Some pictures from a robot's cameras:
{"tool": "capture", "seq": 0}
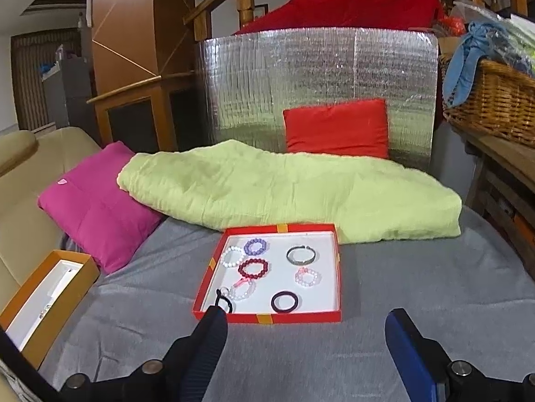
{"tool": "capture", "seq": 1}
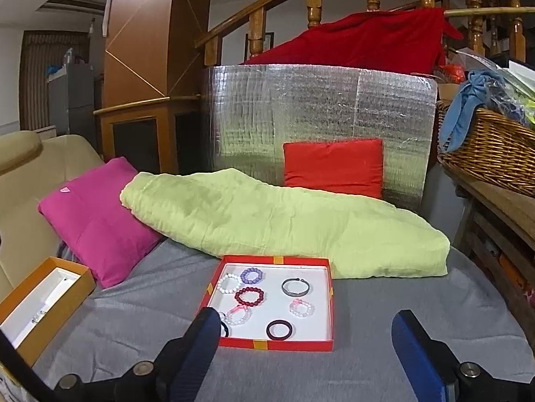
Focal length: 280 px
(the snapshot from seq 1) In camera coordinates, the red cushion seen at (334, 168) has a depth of 1.113 meters.
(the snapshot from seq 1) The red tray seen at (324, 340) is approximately 0.280 meters in width.
